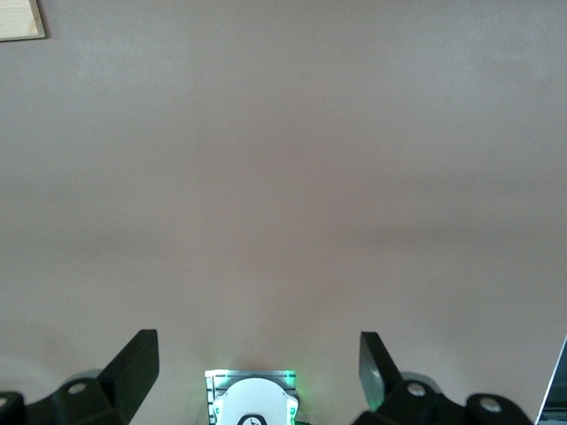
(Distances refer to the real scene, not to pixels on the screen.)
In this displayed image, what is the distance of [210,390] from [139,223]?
41.2 cm

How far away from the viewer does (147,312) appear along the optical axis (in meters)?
0.689

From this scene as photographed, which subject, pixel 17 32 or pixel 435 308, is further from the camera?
pixel 435 308

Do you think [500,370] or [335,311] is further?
[500,370]

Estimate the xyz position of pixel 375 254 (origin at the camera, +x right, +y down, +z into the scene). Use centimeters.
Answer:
(17.1, 7.8, 65.7)

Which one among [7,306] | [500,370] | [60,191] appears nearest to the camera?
[60,191]

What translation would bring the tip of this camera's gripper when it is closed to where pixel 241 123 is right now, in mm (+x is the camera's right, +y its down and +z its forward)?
(-63, -211, 409)

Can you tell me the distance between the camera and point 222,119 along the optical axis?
0.570 metres

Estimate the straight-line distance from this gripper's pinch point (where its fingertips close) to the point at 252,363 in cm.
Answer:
63.4

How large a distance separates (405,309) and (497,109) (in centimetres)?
40.9

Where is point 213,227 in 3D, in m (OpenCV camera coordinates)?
(-0.134, 0.026, 0.633)

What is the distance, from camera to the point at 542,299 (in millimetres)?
699

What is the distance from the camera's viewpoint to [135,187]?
0.604 meters

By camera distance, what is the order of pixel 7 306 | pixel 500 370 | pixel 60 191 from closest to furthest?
pixel 60 191 < pixel 7 306 < pixel 500 370

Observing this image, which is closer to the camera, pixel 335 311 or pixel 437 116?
pixel 437 116

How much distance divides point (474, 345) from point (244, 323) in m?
0.496

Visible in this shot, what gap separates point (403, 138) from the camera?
58.6 centimetres

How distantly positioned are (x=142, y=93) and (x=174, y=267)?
318mm

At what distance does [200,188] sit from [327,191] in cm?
22.5

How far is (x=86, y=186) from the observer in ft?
1.976

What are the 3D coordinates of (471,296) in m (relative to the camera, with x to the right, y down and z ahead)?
(0.378, 0.168, 0.693)

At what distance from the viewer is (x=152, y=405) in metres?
0.769

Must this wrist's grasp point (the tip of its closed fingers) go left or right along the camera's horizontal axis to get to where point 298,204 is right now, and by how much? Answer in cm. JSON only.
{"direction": "right", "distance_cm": 3.3}

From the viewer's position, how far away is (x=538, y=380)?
2.525ft

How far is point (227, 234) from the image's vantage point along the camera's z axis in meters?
0.637

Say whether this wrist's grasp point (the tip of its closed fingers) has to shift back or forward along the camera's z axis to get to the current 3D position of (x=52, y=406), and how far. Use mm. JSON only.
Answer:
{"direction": "back", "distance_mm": 65}

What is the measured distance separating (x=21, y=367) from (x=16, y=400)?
2.742ft
